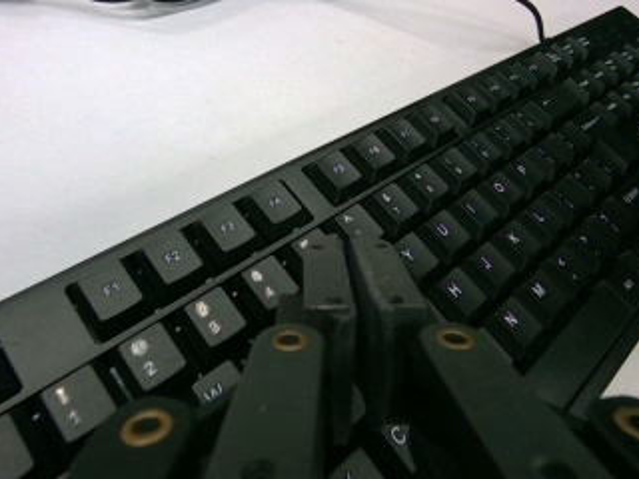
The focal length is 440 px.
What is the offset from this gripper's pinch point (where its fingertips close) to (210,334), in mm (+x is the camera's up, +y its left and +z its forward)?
(-18, 36, 3)

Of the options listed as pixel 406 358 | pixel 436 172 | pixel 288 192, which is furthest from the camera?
pixel 436 172

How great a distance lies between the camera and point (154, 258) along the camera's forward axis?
0.404ft

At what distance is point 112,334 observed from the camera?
0.114 meters

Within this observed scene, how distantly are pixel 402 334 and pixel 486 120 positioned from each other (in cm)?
15.7

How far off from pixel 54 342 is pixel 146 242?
0.116 ft

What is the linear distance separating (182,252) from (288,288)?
0.108 ft

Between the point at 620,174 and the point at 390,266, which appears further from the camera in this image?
the point at 620,174

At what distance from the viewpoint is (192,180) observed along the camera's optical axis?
168mm

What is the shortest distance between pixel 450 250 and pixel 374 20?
0.172m

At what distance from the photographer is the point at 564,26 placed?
30.8cm

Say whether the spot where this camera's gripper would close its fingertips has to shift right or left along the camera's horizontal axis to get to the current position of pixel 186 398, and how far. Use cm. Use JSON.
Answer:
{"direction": "left", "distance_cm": 4.0}

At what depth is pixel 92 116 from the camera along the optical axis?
17.3 cm

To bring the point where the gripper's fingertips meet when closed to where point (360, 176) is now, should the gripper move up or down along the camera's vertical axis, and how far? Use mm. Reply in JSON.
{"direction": "up", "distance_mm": 30}

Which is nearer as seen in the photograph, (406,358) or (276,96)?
(406,358)

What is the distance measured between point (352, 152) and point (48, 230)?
110mm

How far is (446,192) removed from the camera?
166 millimetres

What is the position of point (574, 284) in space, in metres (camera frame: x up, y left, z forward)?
(-0.016, -0.093, 0.160)

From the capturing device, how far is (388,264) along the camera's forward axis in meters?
0.094

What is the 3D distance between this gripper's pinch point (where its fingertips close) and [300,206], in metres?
0.038

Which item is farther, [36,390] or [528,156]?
[528,156]

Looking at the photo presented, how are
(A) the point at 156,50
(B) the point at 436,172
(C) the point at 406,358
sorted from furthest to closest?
(A) the point at 156,50 > (B) the point at 436,172 > (C) the point at 406,358

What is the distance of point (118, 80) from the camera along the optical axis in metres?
0.186

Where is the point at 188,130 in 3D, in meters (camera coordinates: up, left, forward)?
(0.046, 0.055, 0.181)

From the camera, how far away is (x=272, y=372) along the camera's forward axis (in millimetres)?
61

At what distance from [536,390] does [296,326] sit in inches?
3.74

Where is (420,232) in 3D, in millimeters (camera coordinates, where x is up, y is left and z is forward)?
(2, -35, 154)
